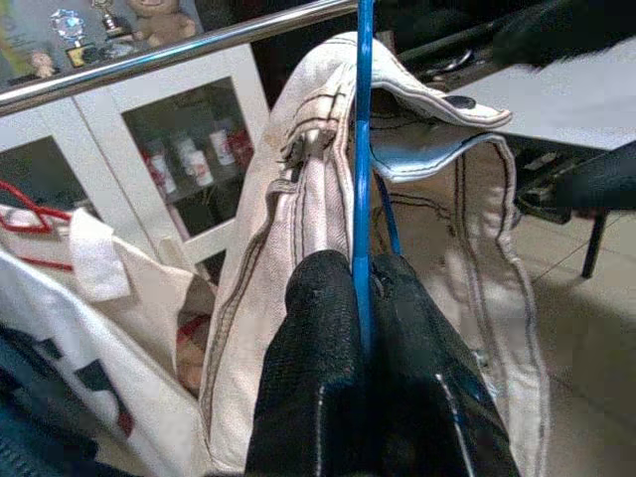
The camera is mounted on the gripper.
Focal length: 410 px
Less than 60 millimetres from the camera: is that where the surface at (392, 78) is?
no

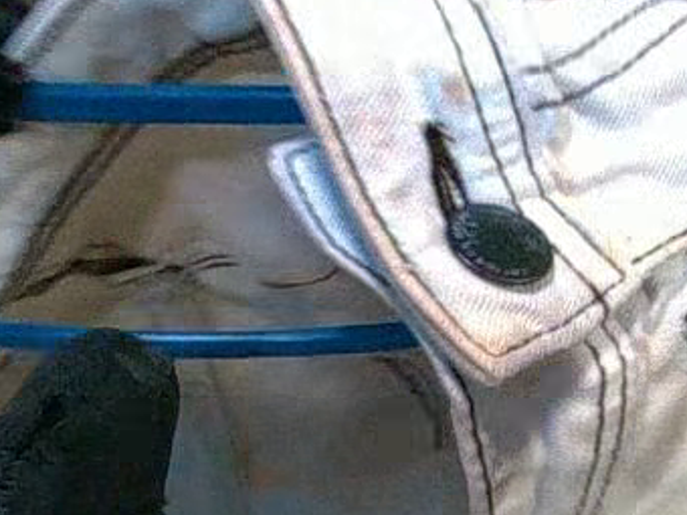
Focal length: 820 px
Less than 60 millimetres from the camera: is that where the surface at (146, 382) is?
no

